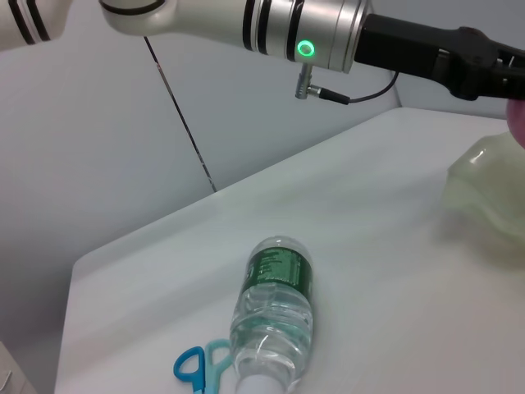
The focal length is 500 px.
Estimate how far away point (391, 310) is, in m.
0.388
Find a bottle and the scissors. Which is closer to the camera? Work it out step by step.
Bottle: at (272, 323), depth ≈ 34.2 cm
Scissors: at (205, 379), depth ≈ 38.9 cm
Depths: 34.2 < 38.9
Answer: bottle
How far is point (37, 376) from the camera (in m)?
0.823
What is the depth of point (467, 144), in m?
0.621
